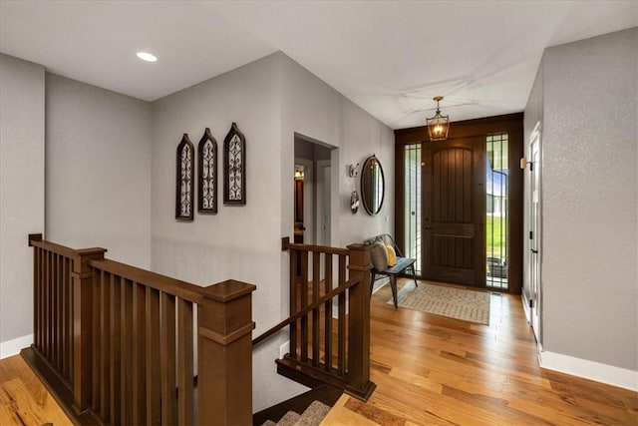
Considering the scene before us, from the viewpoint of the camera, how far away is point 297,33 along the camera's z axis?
86.0 inches

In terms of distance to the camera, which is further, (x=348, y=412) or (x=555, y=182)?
(x=555, y=182)

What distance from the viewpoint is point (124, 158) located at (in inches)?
133

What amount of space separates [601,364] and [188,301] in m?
3.00

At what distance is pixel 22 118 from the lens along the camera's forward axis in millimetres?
2484

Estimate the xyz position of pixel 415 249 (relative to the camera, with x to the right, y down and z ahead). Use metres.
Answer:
(1.75, 0.67, 5.10)

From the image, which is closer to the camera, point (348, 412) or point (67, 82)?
point (348, 412)

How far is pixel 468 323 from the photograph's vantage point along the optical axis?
3.16 m

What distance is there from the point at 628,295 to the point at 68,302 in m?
3.95

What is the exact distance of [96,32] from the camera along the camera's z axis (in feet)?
7.14

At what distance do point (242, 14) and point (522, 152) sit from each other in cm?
419

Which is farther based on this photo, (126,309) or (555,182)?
(555,182)

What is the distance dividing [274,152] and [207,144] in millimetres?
988

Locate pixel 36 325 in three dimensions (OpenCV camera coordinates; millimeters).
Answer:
(-2338, 932, 2314)

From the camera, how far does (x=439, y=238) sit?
190 inches

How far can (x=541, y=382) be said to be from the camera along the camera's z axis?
7.01 ft

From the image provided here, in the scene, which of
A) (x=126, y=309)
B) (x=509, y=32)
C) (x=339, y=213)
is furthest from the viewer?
(x=339, y=213)

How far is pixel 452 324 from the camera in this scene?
3.13 m

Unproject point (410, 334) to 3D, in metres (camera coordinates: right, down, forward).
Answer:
(0.94, 1.26, 2.90)

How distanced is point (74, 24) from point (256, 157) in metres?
1.61

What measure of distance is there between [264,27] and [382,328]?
3.02 meters

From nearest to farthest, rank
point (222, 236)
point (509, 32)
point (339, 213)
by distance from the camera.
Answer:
1. point (509, 32)
2. point (222, 236)
3. point (339, 213)

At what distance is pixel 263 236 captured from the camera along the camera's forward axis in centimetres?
254
